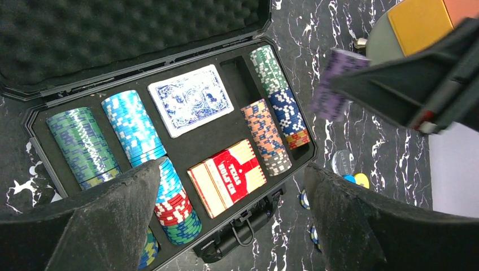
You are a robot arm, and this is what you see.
The off-center distance of the blue-backed card deck at (190, 97) from the gripper centerline is 5.2 cm left.
The blue-backed card deck at (190, 97) is at a depth of 29.6 cm.
